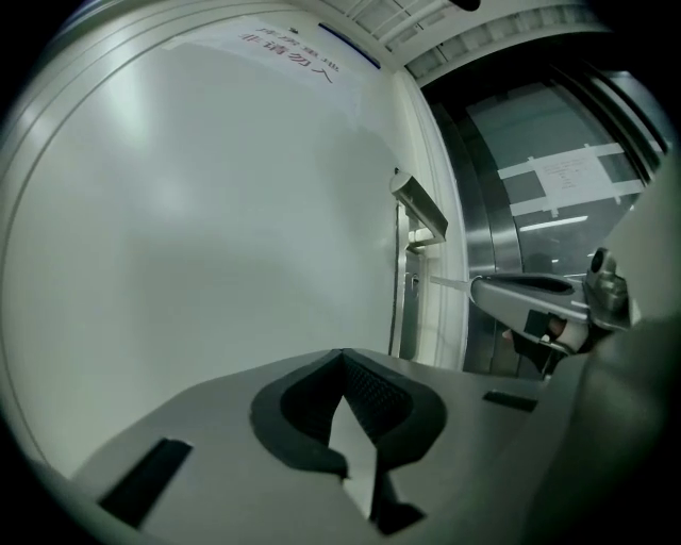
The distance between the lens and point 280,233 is 12.2cm.
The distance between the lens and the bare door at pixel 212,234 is 9.1cm.
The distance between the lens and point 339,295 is 15.4cm.
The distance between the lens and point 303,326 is 12.8cm.
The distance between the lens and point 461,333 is 26.9cm.
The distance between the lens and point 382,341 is 19.0cm.
